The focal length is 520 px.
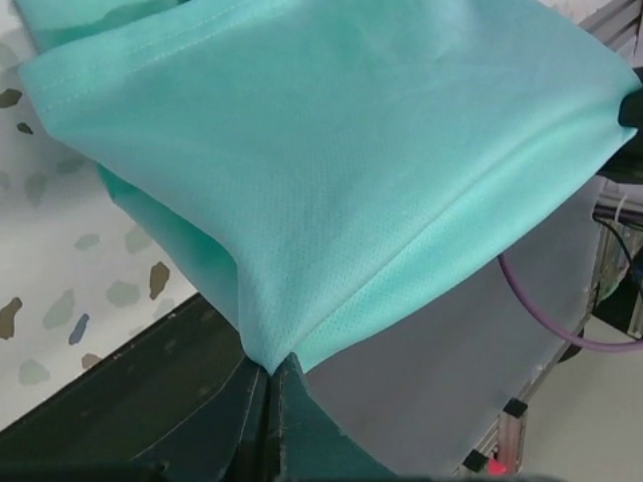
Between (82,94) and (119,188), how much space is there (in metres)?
0.04

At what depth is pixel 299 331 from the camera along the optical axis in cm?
13.0

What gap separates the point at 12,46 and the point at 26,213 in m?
0.07

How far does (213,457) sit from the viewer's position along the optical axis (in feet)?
0.23

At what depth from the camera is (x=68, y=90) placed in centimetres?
19.7

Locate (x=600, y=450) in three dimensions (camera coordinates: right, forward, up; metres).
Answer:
(1.288, 2.389, -0.968)

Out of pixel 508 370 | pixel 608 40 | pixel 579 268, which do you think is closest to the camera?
pixel 608 40

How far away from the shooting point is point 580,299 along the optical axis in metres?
0.90

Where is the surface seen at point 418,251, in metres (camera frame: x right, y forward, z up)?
(0.030, 0.165, -0.003)

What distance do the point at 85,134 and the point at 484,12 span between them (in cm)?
19.4

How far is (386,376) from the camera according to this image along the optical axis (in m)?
0.48

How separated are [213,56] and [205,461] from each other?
0.625ft

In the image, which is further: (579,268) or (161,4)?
(579,268)

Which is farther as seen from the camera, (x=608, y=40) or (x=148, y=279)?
(x=608, y=40)

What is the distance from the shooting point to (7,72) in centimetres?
19.3

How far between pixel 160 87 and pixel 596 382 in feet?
9.43

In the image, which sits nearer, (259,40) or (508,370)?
(259,40)

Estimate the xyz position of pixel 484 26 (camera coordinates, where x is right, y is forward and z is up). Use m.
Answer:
(0.076, 0.253, 0.101)

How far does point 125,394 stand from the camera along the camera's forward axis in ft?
0.89

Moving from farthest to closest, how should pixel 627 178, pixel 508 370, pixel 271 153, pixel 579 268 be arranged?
pixel 579 268 → pixel 508 370 → pixel 627 178 → pixel 271 153

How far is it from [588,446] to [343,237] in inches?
107.99

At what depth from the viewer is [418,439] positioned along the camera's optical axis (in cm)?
58.2

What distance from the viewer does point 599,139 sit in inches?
9.82
